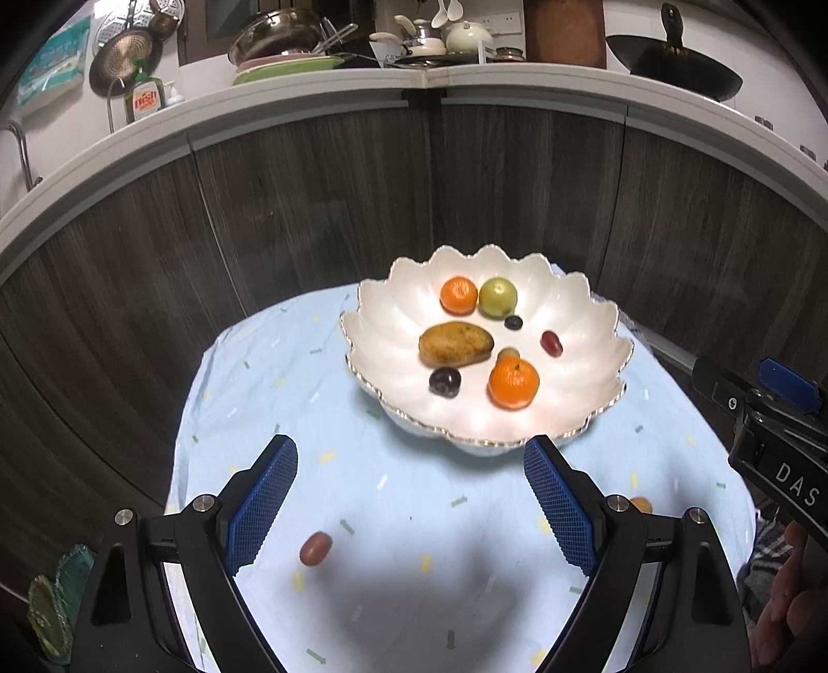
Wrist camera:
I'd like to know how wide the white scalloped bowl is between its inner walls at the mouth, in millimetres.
273
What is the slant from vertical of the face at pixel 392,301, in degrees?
34
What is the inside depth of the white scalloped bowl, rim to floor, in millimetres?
62
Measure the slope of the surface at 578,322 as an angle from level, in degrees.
55
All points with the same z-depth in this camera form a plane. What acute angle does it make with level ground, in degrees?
49
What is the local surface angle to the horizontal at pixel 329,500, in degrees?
0
